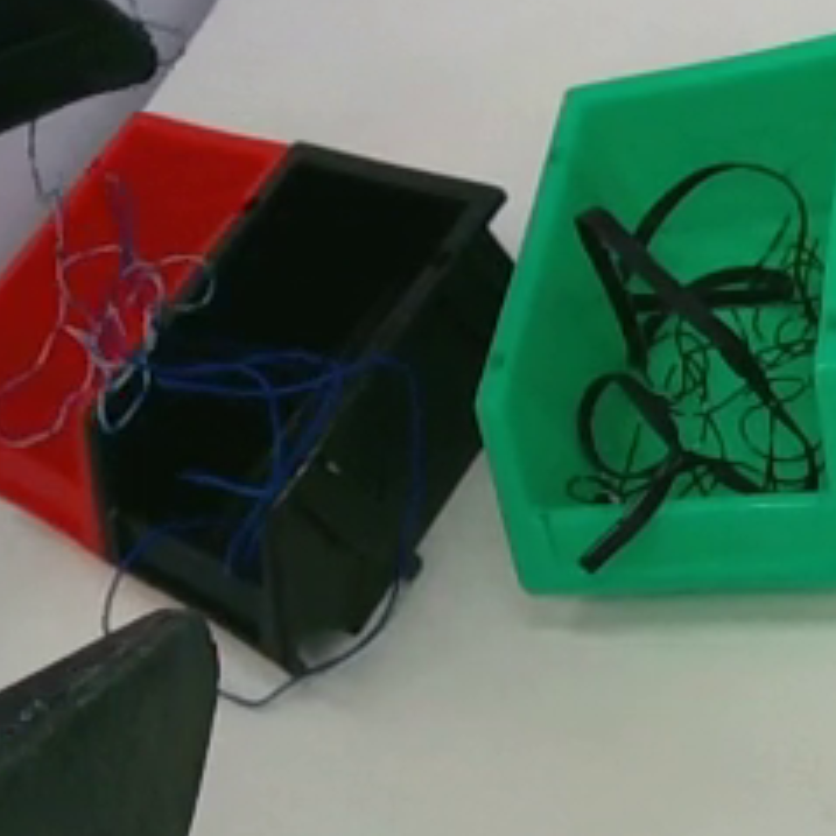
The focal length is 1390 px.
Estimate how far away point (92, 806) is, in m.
0.115
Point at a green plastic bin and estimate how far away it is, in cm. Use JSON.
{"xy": [806, 113], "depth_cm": 47.5}
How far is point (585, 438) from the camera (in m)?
0.470
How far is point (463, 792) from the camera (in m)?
0.452
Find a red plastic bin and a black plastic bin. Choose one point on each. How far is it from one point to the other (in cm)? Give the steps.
Red plastic bin: pixel (169, 183), depth: about 62.1 cm
Black plastic bin: pixel (362, 257), depth: about 59.2 cm
Difference in the image plane: about 10.0 cm
Depth difference = 62.1 - 59.2 = 2.9 cm
Straight-line distance = sqrt(difference in the image plane^2 + depth difference^2) = sqrt(10.0^2 + 2.9^2) = 10.4 cm
